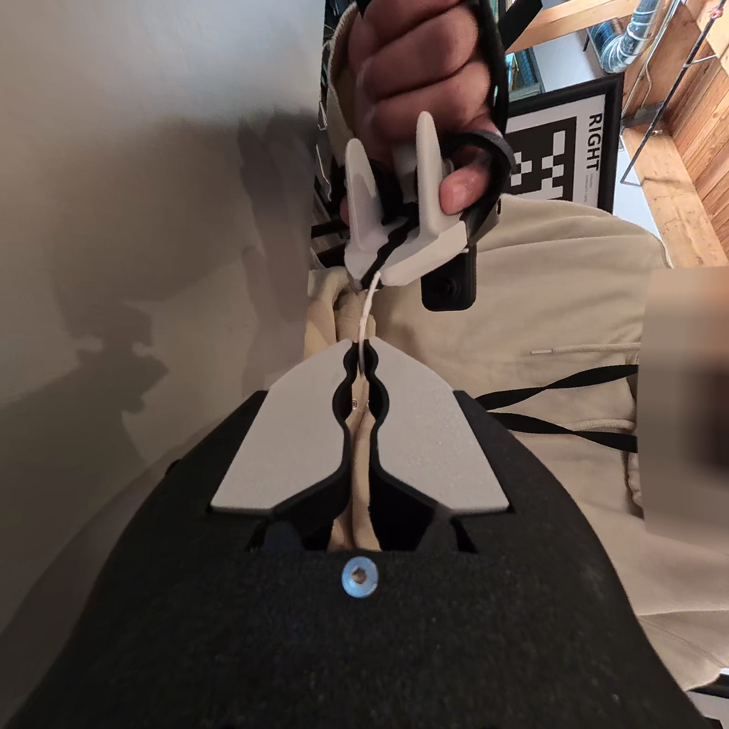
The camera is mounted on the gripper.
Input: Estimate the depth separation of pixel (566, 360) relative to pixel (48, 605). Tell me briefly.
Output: Roughly 0.216 m.
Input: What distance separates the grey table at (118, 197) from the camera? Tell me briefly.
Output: Depth: 0.111 m.
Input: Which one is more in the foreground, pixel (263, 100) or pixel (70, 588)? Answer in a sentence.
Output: Pretty sure it's pixel (70, 588).
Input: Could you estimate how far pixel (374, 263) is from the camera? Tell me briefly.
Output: Depth: 0.140 m.
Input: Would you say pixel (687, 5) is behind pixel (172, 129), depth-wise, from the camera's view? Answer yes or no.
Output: yes
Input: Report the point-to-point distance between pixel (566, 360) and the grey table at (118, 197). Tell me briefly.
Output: Looks like 0.347 m.
